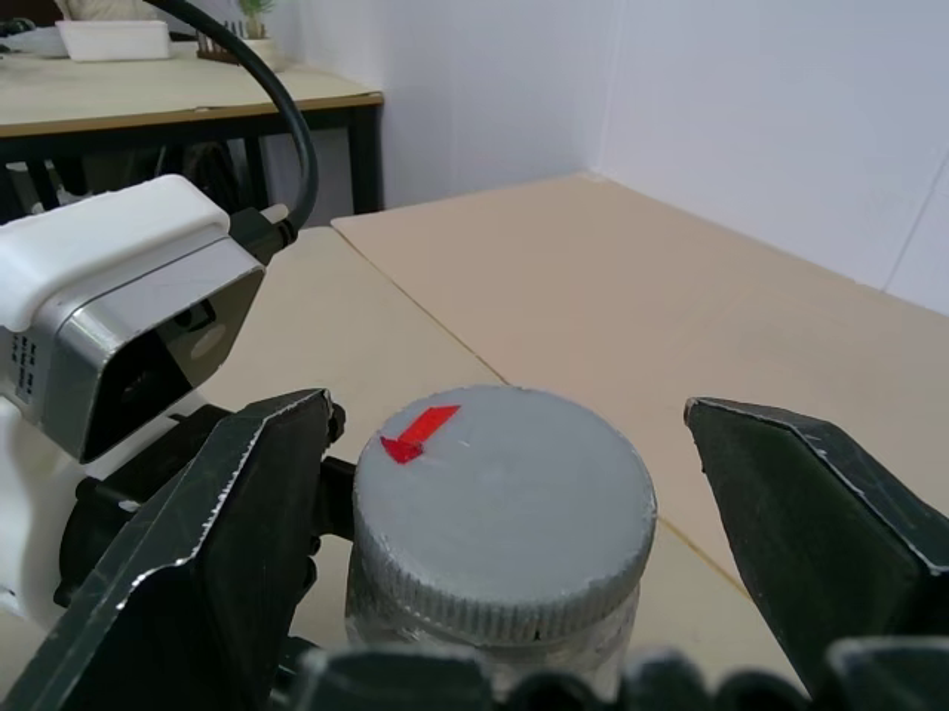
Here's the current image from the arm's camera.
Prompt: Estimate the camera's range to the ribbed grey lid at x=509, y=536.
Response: 0.078 metres

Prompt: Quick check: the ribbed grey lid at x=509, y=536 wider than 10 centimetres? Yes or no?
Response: No

